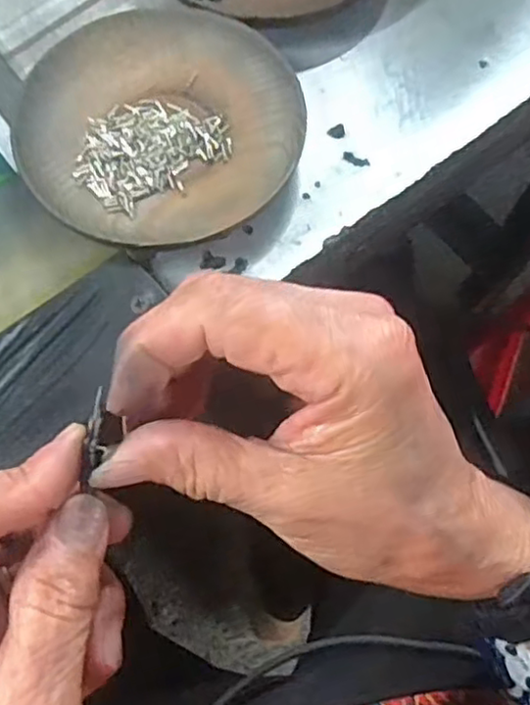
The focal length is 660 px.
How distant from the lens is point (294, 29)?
31.5cm

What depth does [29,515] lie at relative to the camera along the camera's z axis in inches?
6.25

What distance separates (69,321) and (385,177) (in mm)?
145

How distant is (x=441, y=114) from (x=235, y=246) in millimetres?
112

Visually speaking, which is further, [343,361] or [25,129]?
[25,129]

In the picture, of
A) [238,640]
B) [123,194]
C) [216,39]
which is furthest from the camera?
[238,640]

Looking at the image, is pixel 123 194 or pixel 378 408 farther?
pixel 123 194

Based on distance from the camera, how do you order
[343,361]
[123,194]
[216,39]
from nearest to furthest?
[343,361]
[123,194]
[216,39]

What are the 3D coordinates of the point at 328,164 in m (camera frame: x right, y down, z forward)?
(0.026, -0.079, 0.294)

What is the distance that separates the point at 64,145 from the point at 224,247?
7.8 centimetres

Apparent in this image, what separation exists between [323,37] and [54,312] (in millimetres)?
180

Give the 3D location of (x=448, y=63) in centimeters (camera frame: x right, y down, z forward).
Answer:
(8.2, -12.9, 32.0)

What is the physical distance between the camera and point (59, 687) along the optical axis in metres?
0.147

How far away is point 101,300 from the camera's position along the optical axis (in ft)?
0.812

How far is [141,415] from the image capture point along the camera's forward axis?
184mm

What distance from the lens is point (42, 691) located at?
0.473 feet

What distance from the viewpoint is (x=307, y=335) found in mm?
156

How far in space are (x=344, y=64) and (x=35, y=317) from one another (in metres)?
0.182

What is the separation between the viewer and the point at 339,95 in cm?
30.9

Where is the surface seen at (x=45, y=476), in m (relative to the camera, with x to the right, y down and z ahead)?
(-0.056, 0.032, 0.162)

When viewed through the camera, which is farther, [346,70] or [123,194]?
[346,70]

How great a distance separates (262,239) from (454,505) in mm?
141

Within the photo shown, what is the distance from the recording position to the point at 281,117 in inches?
11.21
